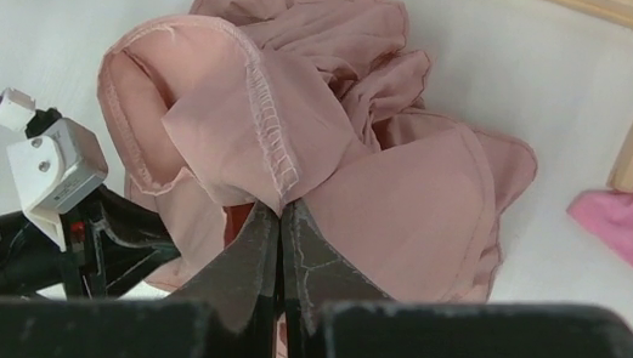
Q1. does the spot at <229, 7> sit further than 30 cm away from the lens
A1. Yes

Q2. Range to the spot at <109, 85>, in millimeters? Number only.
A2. 295

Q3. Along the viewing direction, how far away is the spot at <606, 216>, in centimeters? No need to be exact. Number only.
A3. 44

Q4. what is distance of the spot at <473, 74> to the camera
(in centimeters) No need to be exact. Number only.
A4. 46

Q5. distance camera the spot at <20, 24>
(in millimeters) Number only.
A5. 514

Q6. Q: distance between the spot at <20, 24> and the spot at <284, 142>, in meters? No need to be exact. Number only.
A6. 0.51

